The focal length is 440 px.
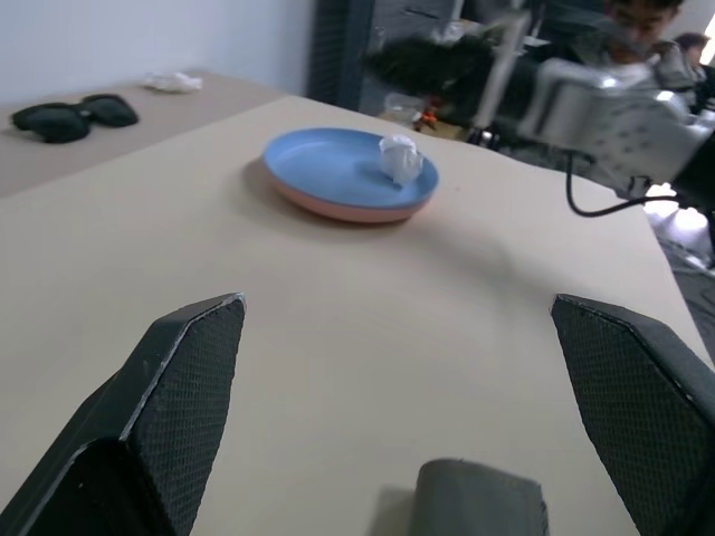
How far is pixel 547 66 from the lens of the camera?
0.327 meters

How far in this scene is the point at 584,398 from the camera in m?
0.088

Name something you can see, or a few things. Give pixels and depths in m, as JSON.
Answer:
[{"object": "small white wad", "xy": [399, 159], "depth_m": 0.496}]

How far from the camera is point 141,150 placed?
48.8 cm

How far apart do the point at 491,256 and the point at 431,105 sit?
0.156 meters

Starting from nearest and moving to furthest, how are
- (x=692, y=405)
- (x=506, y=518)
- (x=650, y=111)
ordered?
(x=692, y=405), (x=506, y=518), (x=650, y=111)

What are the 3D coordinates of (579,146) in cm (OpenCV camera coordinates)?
(16.8, -9.6, 33.3)

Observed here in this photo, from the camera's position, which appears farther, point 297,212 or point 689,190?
point 297,212

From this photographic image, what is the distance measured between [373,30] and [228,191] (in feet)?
2.798

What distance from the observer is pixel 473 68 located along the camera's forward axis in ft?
1.080

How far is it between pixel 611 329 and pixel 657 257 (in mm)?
511

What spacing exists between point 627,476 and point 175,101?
0.723 meters

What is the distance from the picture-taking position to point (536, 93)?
32.8 cm

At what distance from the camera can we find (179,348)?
0.231ft

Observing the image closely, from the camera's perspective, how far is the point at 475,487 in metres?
0.191

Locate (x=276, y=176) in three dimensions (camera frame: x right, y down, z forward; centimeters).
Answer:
(-7.8, -9.0, 41.6)

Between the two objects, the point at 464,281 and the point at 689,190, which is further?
the point at 464,281

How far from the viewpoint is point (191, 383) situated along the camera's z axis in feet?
0.240
